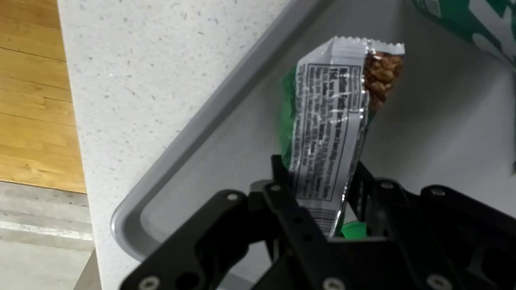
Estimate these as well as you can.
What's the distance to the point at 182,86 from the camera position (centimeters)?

Estimated at 19.4cm.

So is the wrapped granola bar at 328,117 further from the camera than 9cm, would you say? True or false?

True

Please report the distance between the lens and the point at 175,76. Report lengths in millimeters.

About 190mm from the camera.

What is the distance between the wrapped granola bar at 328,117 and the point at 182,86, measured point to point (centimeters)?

It's about 10.7cm.

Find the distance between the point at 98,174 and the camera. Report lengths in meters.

Roughly 0.241m.

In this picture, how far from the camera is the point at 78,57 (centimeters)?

Maybe 18.3cm.

